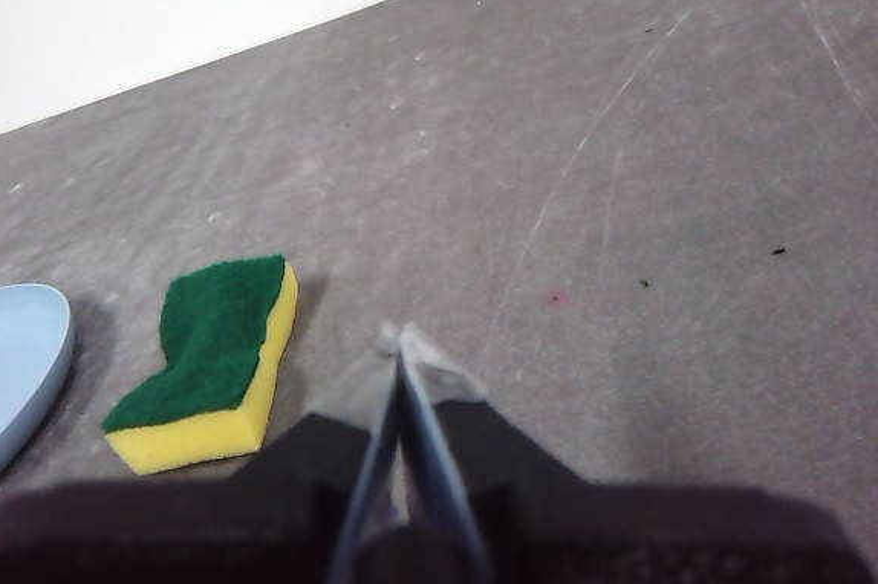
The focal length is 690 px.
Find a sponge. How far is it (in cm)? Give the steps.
Pixel: (210, 358)
Endpoints: (164, 469), (270, 255)
Span in the image = √((270 − 164)² + (469 − 255)²) = 239 px
True span ≈ 11.0 cm
Distance from the camera = focal length × true span / span in the image = 690 × 11.0 / 239 = 31.8 cm
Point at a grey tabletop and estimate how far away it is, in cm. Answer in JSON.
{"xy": [634, 155], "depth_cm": 36.0}
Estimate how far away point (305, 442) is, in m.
0.088
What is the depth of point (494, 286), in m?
0.318
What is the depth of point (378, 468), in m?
0.101
